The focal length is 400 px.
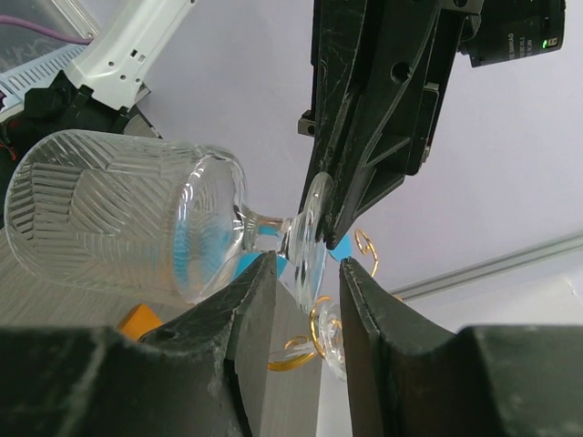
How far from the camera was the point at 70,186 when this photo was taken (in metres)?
0.148

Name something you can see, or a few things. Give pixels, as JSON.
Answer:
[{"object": "wine glass", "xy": [126, 219]}]

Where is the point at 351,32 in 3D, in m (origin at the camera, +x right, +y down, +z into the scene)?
(0.027, -0.084, 0.176)

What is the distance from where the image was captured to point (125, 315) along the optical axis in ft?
1.841

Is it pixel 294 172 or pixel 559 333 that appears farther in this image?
pixel 294 172

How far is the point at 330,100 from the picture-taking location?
179 mm

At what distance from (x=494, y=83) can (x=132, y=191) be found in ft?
2.411

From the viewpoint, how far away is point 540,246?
0.874 metres

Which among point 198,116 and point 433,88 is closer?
point 433,88

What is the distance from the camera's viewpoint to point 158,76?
0.777m

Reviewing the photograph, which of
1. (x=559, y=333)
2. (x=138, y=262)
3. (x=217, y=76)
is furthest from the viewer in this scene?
(x=217, y=76)

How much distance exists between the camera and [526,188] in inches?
31.60

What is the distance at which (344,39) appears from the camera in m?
0.177

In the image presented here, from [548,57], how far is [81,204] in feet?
2.563

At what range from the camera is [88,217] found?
146mm

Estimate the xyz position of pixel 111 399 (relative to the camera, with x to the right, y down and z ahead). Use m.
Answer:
(-0.016, 0.016, 0.036)

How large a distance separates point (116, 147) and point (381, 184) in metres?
0.130
